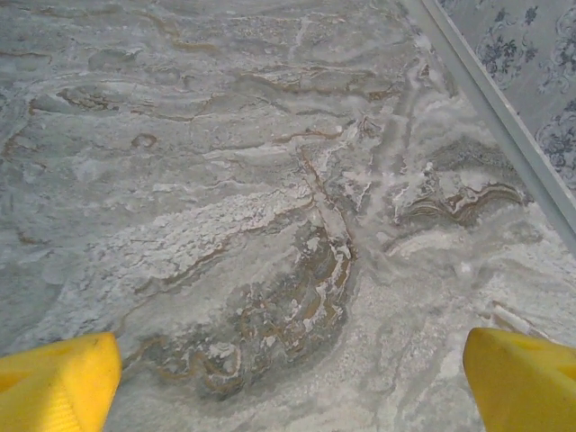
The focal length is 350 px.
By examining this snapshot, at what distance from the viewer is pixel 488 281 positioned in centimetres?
19.4

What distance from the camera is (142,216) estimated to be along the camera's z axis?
19.1 centimetres

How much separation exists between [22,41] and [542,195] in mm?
373

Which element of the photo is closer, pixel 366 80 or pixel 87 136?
pixel 87 136

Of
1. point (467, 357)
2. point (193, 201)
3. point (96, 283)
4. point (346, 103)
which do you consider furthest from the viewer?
point (346, 103)

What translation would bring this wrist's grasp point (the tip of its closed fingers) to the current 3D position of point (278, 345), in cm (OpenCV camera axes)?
(-0.6, 2.6, 7.5)

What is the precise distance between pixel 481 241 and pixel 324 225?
94 mm

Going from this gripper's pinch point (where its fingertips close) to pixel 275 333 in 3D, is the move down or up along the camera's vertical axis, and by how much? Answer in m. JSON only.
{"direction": "down", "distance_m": 0.021}

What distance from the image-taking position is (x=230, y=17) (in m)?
0.277

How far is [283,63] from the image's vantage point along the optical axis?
0.849 feet

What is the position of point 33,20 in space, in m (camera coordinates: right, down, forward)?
(-0.185, -0.142, 0.252)

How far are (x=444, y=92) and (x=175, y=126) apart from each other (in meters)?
0.196

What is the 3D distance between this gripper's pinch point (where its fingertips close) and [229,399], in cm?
8.2

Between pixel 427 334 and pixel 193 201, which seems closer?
pixel 427 334

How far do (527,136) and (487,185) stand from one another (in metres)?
0.132

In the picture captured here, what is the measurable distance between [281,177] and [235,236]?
47mm

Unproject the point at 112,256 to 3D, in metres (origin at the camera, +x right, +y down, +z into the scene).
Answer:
(-0.090, 0.021, 0.179)

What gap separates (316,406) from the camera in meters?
0.158

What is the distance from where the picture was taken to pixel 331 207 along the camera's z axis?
0.676 feet

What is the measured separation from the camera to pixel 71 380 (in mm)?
75

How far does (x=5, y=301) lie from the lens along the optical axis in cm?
16.4

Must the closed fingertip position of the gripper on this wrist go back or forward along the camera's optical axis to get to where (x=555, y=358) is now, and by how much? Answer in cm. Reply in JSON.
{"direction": "back", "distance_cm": 2.1}

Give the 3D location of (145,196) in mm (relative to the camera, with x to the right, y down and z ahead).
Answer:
(-81, -11, 197)

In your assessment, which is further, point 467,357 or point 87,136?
point 87,136

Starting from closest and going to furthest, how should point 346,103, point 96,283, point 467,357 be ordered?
1. point 467,357
2. point 96,283
3. point 346,103

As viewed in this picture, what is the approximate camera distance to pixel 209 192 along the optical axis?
7.97 inches

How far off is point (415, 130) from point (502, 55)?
0.181m
